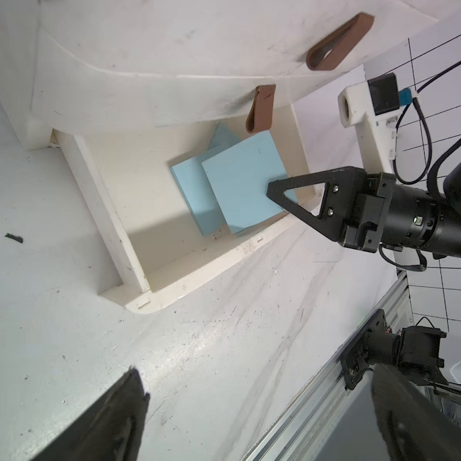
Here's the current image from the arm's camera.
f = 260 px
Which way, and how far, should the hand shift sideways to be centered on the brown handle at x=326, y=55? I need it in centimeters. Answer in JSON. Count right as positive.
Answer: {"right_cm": 4.4}
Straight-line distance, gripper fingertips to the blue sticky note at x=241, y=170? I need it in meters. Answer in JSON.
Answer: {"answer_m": 0.179}
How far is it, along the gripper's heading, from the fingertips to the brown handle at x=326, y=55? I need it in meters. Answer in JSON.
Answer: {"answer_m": 0.122}
